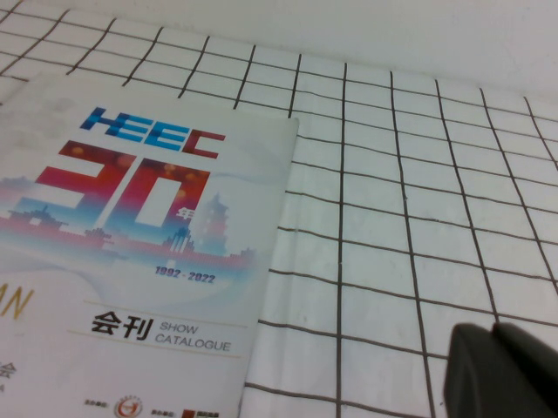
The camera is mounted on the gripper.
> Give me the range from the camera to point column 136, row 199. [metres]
0.340
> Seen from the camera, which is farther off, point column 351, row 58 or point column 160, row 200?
point column 351, row 58
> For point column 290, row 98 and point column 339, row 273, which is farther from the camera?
point column 290, row 98
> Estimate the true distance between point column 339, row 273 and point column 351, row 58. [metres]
0.321
